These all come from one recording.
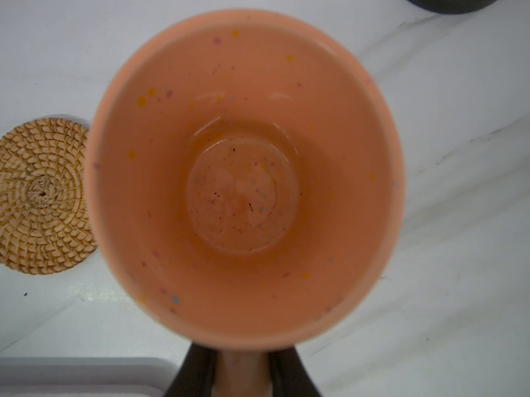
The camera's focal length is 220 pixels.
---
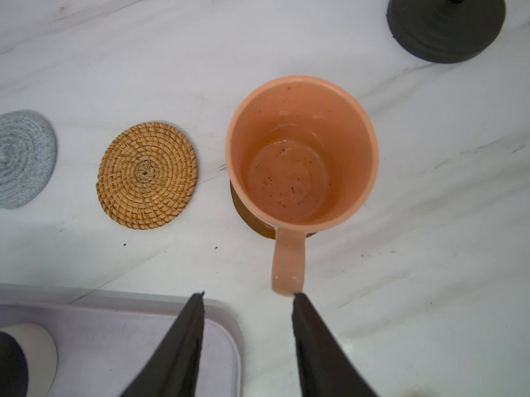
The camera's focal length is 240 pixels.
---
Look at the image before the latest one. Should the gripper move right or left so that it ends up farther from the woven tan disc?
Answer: Right
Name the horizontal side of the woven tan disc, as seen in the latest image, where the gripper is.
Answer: Right
